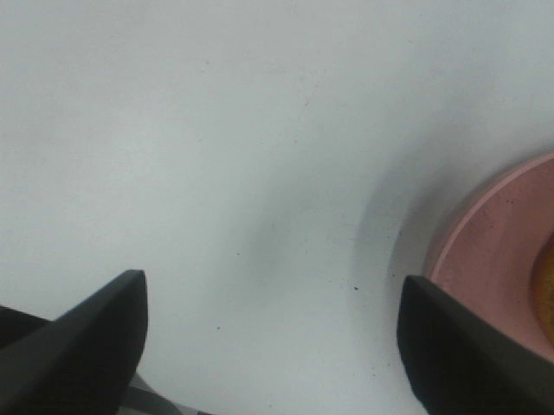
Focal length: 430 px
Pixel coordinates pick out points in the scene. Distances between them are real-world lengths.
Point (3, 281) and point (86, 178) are 7 cm apart.
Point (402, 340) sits 11 cm from the camera.
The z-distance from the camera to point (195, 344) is 25 cm.
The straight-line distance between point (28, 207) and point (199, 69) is 12 cm.
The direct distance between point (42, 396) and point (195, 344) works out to 18 cm.
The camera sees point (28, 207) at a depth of 24 cm.
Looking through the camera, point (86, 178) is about 24 cm away.
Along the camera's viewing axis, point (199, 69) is 23 cm out.
